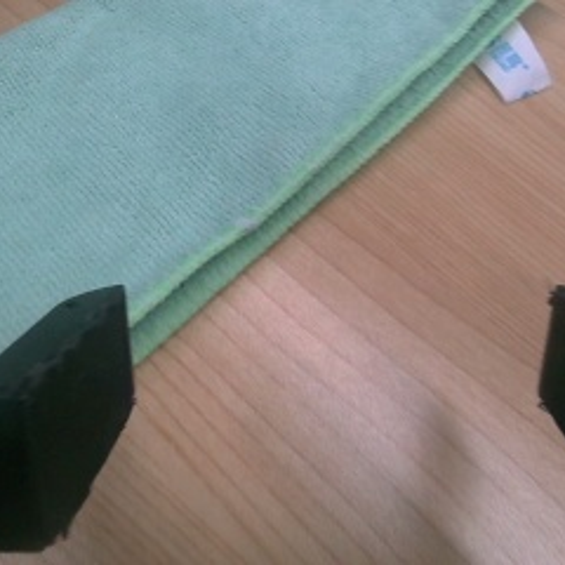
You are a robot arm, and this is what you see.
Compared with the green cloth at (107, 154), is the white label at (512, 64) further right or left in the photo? right
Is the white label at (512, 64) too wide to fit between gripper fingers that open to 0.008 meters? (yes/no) yes
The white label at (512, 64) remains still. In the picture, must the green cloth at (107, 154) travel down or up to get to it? up
